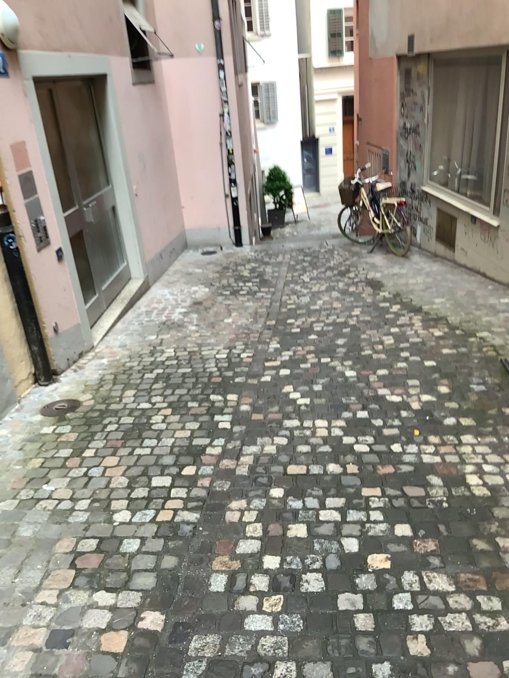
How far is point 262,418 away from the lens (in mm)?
3447

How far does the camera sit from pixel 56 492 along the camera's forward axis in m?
2.75

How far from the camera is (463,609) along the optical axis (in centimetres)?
192

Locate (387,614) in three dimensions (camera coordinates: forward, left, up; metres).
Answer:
(1.92, -0.45, -0.96)

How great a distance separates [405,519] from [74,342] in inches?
123

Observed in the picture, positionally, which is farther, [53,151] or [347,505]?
[53,151]

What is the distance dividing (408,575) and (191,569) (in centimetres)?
82

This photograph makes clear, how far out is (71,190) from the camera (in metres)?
4.78

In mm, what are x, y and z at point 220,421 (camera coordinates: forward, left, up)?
(3453, 203, -547)

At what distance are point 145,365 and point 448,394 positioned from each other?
2.26 meters

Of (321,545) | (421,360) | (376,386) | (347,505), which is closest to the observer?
(321,545)

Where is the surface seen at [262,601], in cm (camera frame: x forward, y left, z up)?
(202, -3, -96)

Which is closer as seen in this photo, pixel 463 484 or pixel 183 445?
pixel 463 484

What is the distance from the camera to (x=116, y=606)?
2.03 m

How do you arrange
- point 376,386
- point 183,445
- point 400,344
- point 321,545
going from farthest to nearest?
1. point 400,344
2. point 376,386
3. point 183,445
4. point 321,545

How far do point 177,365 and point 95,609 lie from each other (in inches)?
98.5

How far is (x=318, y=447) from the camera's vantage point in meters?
3.07

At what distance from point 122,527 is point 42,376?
6.51 feet

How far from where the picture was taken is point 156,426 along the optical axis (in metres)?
3.42

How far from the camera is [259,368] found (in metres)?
4.25

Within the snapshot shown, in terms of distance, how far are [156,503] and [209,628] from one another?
795 millimetres

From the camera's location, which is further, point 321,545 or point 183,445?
point 183,445

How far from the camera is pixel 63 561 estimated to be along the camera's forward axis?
2.26 meters
